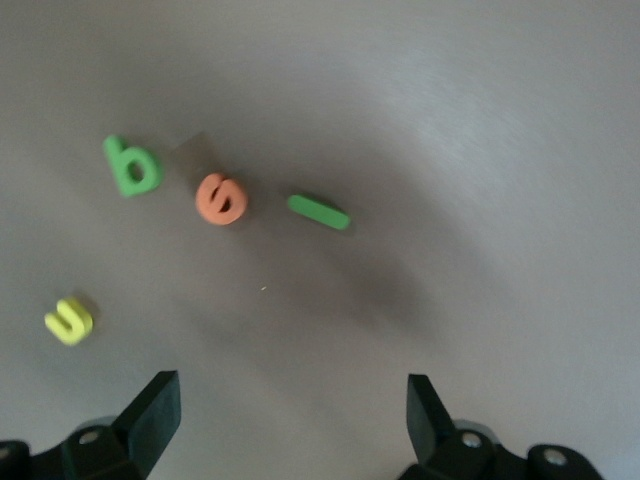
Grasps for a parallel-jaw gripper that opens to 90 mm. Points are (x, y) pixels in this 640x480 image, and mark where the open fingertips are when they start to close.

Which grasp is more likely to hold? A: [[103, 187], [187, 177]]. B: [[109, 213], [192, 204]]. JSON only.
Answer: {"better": "A", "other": "misses"}

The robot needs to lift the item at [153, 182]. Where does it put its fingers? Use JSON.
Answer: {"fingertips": [[129, 116], [147, 210]]}

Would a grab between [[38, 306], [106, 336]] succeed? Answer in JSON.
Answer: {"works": true}

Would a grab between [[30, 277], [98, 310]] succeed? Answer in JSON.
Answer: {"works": false, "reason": "slips"}

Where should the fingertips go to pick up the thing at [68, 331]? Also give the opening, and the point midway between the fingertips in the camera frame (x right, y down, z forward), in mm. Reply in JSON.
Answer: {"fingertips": [[56, 340], [92, 300]], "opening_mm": 44, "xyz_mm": [-159, 51, 246]}

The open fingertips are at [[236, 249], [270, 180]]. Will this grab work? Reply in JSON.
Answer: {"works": false, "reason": "slips"}

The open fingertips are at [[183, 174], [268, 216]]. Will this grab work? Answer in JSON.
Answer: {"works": true}

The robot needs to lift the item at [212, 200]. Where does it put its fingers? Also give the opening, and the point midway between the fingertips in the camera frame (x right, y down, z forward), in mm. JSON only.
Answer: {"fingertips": [[206, 154], [240, 239]], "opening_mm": 49, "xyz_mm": [-54, -24, 211]}

